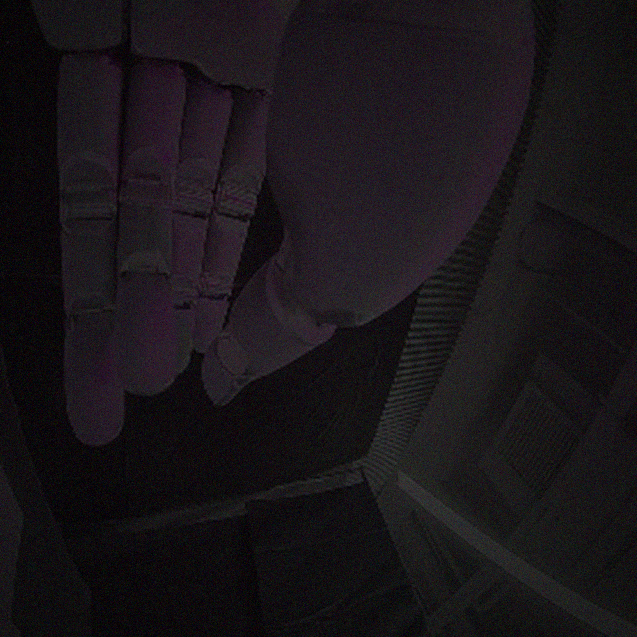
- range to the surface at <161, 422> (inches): 33.3
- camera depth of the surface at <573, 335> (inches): 60.7
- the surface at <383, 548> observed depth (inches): 41.9
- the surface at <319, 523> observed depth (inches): 43.8
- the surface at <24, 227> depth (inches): 19.6
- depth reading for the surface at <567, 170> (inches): 52.9
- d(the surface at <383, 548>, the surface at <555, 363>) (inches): 56.1
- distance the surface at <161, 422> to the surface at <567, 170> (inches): 83.6
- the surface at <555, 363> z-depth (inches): 64.5
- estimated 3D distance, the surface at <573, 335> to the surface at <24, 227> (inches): 97.4
